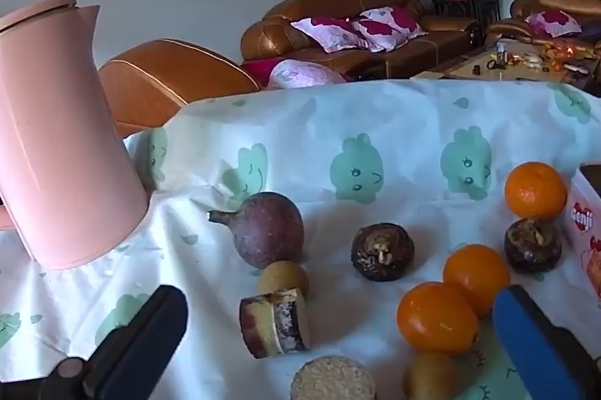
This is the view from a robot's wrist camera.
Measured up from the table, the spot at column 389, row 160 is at 0.016 m.
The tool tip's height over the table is 0.065 m.
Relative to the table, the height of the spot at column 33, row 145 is 0.101 m.
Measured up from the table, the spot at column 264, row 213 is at 0.040 m.
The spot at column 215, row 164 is 0.021 m above the table.
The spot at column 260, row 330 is 0.023 m above the table.
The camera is 0.162 m above the table.
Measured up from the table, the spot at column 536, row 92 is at 0.062 m.
